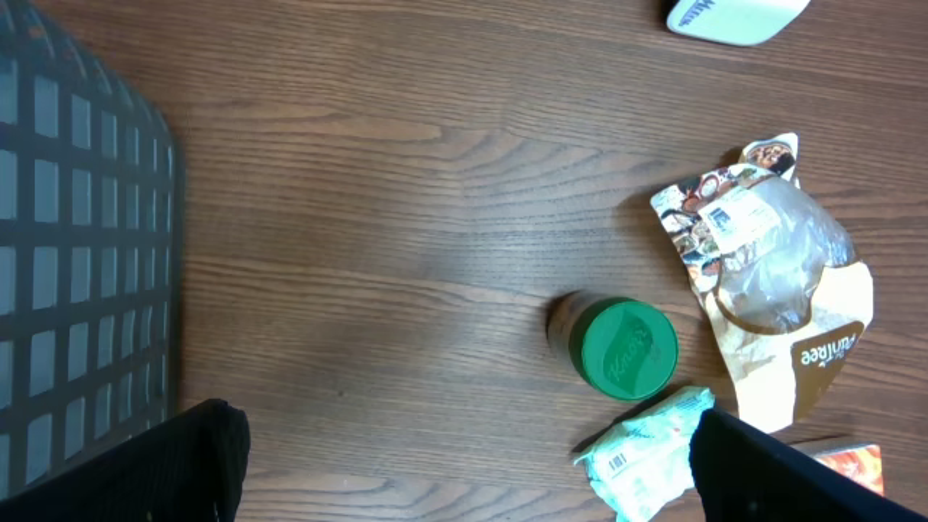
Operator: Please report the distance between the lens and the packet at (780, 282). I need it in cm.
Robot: Roughly 35.8 centimetres
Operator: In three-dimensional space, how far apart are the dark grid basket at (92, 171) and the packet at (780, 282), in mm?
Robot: Roughly 445 millimetres
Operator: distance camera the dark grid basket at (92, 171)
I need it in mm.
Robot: Roughly 222 millimetres
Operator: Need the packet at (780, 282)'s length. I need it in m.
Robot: Roughly 0.185 metres
